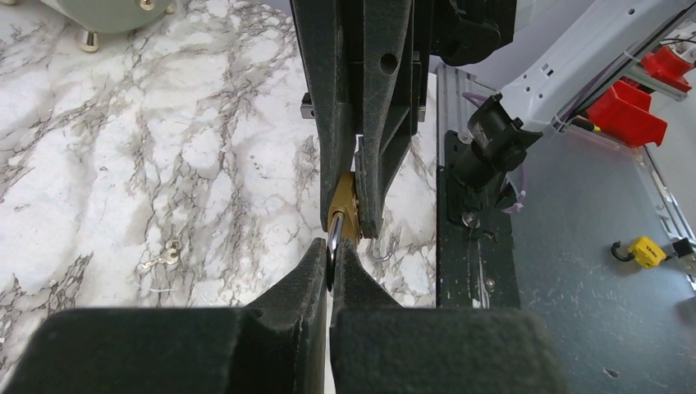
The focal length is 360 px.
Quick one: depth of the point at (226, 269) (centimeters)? around 37.9 centimeters
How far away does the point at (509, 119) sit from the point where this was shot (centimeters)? around 46.3 centimeters
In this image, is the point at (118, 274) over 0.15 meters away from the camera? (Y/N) Y
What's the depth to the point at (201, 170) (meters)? around 0.434 meters
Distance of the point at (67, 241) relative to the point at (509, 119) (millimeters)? around 518 millimeters
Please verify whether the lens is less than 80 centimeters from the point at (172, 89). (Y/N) Y
